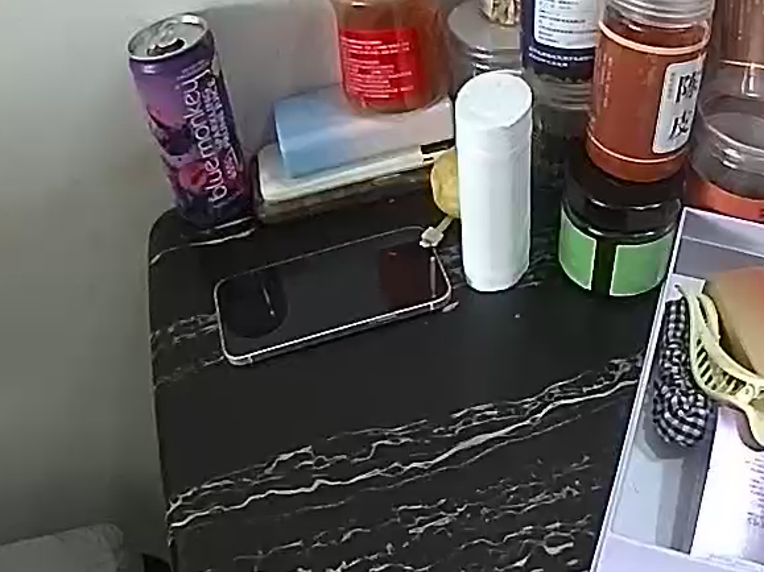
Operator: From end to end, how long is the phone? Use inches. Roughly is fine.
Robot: 6 in
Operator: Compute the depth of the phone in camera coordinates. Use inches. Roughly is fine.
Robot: 20 in
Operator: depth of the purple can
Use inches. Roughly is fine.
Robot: 17 in
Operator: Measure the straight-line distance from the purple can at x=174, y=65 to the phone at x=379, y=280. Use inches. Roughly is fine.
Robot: 7 in
